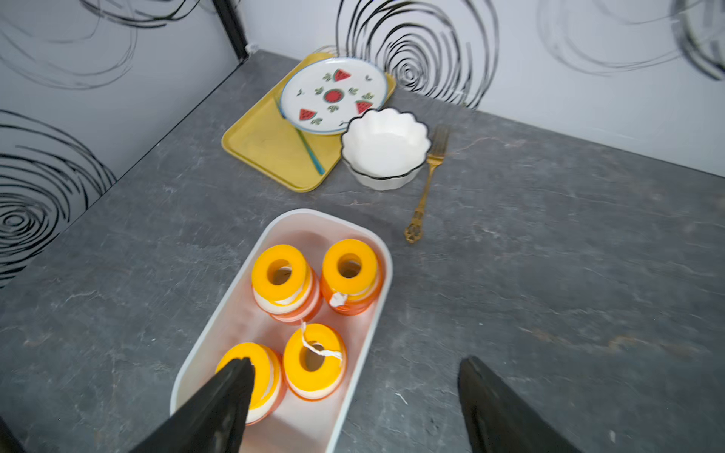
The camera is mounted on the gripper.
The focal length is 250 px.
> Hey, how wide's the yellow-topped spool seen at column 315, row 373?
6.4 cm.
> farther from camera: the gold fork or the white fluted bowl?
The white fluted bowl.
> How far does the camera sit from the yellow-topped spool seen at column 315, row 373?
25.1 cm.
